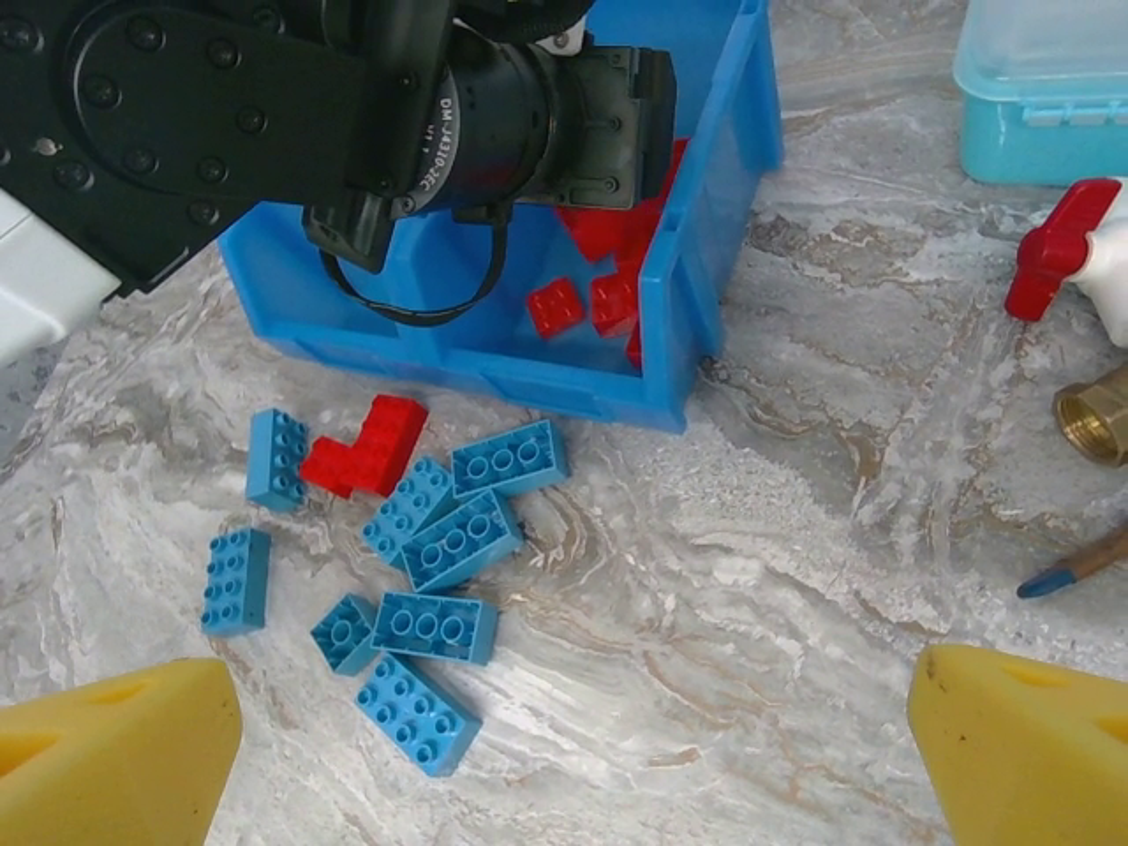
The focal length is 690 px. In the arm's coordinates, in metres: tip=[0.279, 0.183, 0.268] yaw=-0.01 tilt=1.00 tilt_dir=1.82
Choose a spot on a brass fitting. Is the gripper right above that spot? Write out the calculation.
Brass fitting: at (1093, 413)
Going straight down, the gripper lands at: (792, 765)
Gap right in the picture ≈ 0.153 m
Gap up in the picture ≈ 0.133 m
Picture right, in the arm's axes = (cos(yaw), sin(yaw)) = (cos(-0.01), sin(-0.01)) = (1.000, -0.010)
Picture up, in the arm's axes = (-sin(yaw), cos(yaw)) = (0.010, 1.000)
Move = gap right * picture right + gap up * picture up = 0.153 * (1.000, -0.010) + 0.133 * (0.010, 1.000) = (0.154, 0.131) m
New position = tip + move = (0.279, 0.183) + (0.154, 0.131) = (0.433, 0.314) m
Length of the move = sqrt(0.154^2 + 0.131^2) = 0.202 m
Lined up (within 0.02 m)? 0.202 >= 0.02, so no
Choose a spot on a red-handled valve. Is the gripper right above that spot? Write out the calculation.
Red-handled valve: at (1053, 265)
Going straight down, the gripper lands at: (792, 765)
Gap right in the picture ≈ 0.153 m
Gap up in the picture ≈ 0.197 m
Picture right, in the arm's axes = (cos(yaw), sin(yaw)) = (cos(-0.01), sin(-0.01)) = (1.000, -0.010)
Picture up, in the arm's axes = (-sin(yaw), cos(yaw)) = (0.010, 1.000)
Move = gap right * picture right + gap up * picture up = 0.153 * (1.000, -0.010) + 0.197 * (0.010, 1.000) = (0.155, 0.195) m
New position = tip + move = (0.279, 0.183) + (0.155, 0.195) = (0.434, 0.378) m
Length of the move = sqrt(0.155^2 + 0.195^2) = 0.249 m
Lined up (within 0.02 m)? 0.249 >= 0.02, so no
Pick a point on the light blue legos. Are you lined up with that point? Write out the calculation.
Light blue legos: at (443, 538)
Going straight down, the gripper lands at: (792, 765)
Gap right in the picture ≈ -0.173 m
Gap up in the picture ≈ 0.123 m
Picture right, in the arm's axes = (cos(yaw), sin(yaw)) = (cos(-0.01), sin(-0.01)) = (1.000, -0.010)
Picture up, in the arm's axes = (-sin(yaw), cos(yaw)) = (0.010, 1.000)
Move = gap right * picture right + gap up * picture up = -0.173 * (1.000, -0.010) + 0.123 * (0.010, 1.000) = (-0.172, 0.125) m
New position = tip + move = (0.279, 0.183) + (-0.172, 0.125) = (0.107, 0.308) m
Length of the move = sqrt((-0.172)^2 + 0.125^2) = 0.213 m
Lined up (within 0.02 m)? 0.213 >= 0.02, so no
